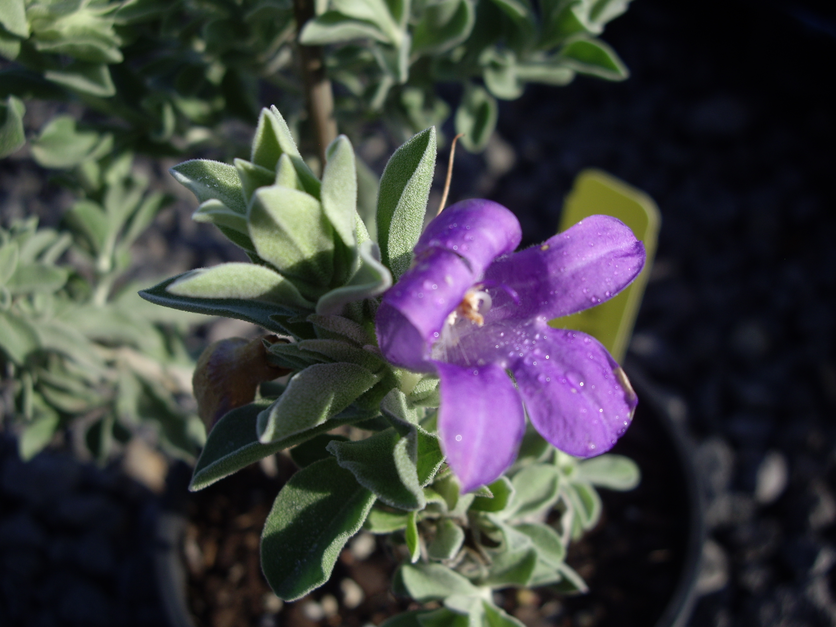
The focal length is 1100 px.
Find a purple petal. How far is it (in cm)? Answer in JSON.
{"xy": [566, 271], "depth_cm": 10.7}
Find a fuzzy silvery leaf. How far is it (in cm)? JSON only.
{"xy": [246, 442], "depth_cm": 11.1}
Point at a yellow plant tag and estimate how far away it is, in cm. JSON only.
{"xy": [644, 228], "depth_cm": 15.7}
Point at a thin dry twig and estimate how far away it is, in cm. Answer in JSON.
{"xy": [448, 174], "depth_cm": 12.0}
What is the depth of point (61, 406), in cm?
16.4
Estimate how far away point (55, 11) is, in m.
0.127
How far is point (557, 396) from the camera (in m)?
0.101
